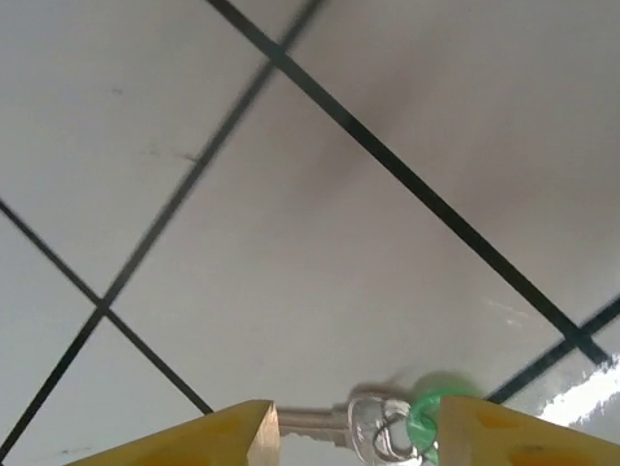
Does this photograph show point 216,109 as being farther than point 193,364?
No

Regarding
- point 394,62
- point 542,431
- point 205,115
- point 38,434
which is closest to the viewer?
point 542,431

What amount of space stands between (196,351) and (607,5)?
140 millimetres

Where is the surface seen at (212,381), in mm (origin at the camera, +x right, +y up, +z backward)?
(-30, -46, -161)

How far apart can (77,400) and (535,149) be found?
0.171 meters

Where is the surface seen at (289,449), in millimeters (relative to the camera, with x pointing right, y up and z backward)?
(-6, -66, -157)

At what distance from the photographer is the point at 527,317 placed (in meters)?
0.120

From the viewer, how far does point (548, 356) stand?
0.121 meters

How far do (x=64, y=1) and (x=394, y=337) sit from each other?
0.129 metres

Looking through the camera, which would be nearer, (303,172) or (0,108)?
(303,172)

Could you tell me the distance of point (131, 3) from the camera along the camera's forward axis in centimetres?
13.8

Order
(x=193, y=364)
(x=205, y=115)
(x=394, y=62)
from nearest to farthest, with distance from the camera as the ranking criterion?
(x=394, y=62)
(x=205, y=115)
(x=193, y=364)

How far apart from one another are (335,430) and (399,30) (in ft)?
0.360

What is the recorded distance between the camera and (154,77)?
0.141 metres

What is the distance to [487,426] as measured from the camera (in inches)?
2.94

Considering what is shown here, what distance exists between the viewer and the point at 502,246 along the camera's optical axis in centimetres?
11.8

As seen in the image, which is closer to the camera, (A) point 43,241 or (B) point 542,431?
(B) point 542,431

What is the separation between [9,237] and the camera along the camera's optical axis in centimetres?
17.7

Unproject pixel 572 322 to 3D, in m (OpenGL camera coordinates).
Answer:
(0.062, -0.021, -0.116)

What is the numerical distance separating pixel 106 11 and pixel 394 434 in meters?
0.140

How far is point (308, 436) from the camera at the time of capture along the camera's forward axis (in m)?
0.153

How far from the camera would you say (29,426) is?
19.9cm

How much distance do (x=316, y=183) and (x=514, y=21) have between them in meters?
0.059
